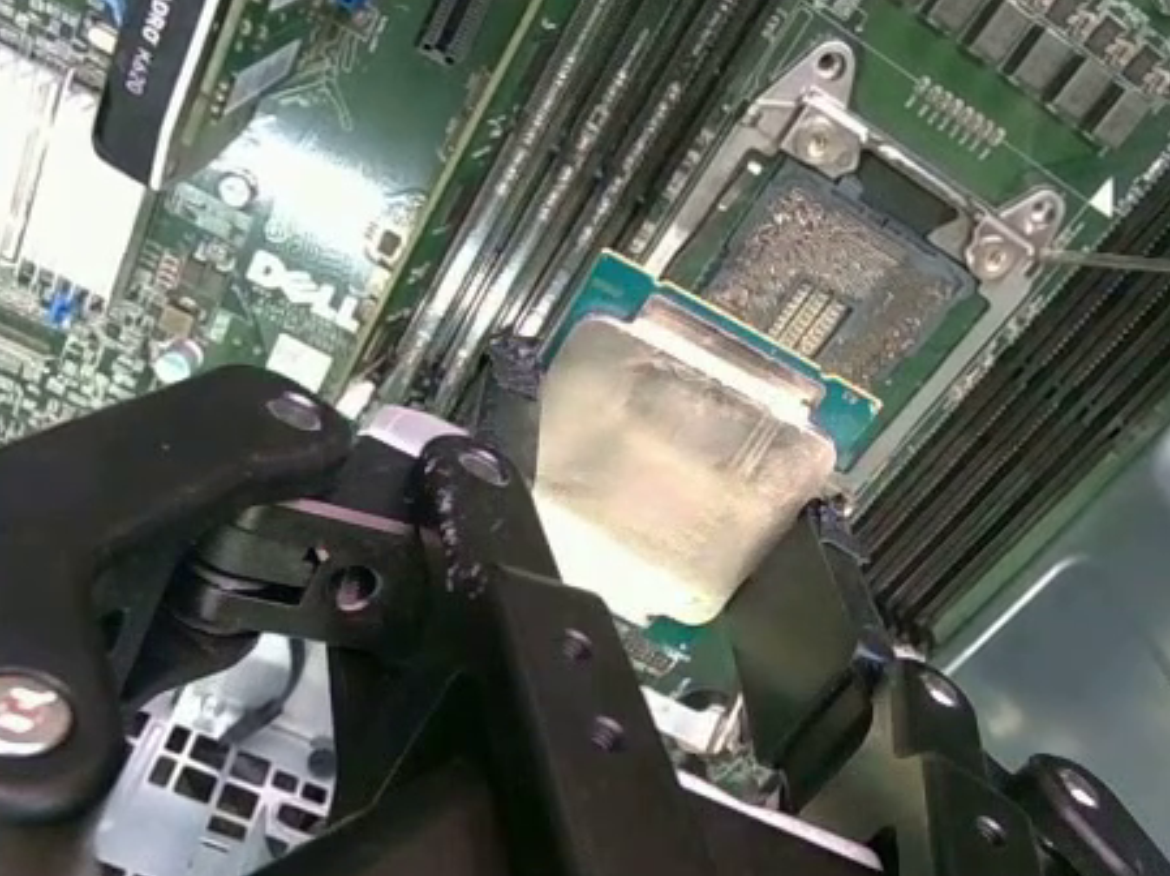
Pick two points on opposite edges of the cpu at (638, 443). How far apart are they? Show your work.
True size ≈ 4.1 cm
Endpoints: (541, 387), (785, 527)
Size in pixels = √((785 − 541)² + (527 − 387)²) = 281 px
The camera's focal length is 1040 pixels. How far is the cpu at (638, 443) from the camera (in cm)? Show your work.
Depth = focal length × true size ÷ size in pixels = 1040 × 4.1 ÷ 281 = 15.2 cm
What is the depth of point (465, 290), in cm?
22.8
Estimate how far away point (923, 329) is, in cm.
23.0
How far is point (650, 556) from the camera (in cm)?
15.4
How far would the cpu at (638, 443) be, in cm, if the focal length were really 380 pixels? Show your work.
Depth = focal length × true size ÷ size in pixels = 380 × 4.1 ÷ 281 = 5.5 cm
